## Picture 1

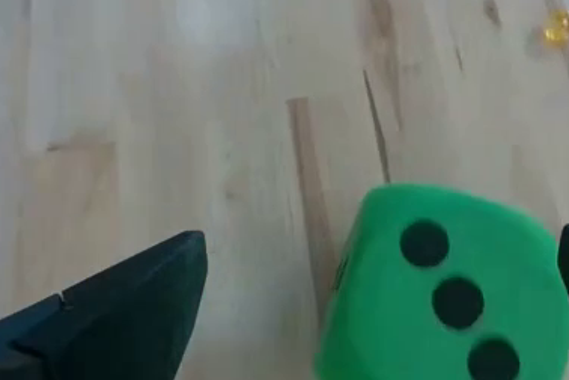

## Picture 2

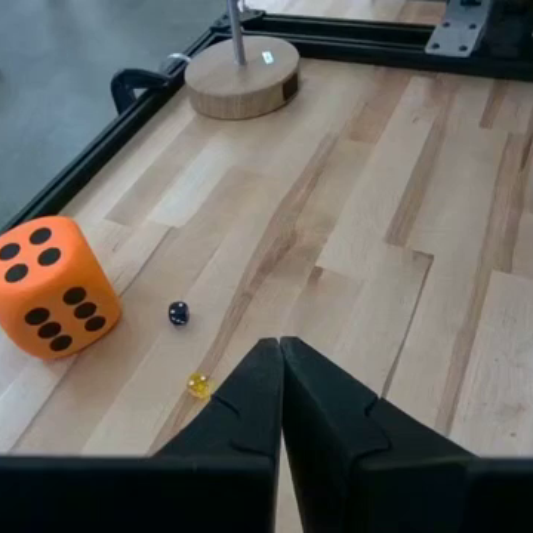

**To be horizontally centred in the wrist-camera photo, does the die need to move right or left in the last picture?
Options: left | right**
right

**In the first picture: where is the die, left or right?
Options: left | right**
right

